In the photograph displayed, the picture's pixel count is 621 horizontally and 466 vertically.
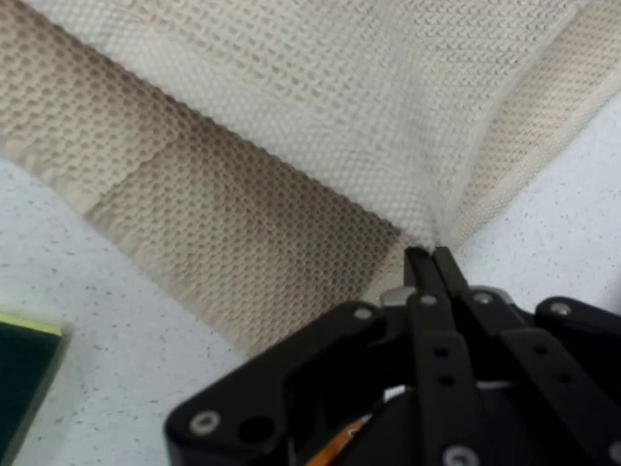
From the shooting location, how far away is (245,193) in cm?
24.0

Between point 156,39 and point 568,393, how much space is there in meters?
0.169

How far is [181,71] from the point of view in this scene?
0.565 ft

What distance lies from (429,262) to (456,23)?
5.42 inches

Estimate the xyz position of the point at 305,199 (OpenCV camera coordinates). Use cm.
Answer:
(-0.2, -1.8, 24.9)

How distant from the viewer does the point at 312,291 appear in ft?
0.877

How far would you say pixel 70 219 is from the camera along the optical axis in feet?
0.738

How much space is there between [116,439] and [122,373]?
0.138 feet

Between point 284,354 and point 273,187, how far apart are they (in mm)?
147

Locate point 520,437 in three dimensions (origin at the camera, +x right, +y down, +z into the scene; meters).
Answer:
(0.037, 0.036, 0.080)

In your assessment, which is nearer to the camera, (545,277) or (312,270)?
(312,270)

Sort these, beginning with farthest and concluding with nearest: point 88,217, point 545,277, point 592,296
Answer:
1. point 592,296
2. point 545,277
3. point 88,217

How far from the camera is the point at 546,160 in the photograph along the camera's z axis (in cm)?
29.2

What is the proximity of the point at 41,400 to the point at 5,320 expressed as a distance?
5.0cm

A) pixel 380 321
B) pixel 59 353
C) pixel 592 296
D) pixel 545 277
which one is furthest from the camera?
pixel 592 296

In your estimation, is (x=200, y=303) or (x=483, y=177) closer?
(x=200, y=303)

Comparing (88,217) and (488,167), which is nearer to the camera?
(88,217)

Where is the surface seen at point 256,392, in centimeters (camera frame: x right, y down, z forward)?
(-1.0, 3.1, 9.3)

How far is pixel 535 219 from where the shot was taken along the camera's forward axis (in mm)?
313

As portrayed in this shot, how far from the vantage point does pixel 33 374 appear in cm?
22.5

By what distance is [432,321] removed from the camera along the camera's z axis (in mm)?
110

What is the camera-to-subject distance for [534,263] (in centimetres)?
32.5

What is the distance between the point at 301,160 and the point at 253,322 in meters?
0.126
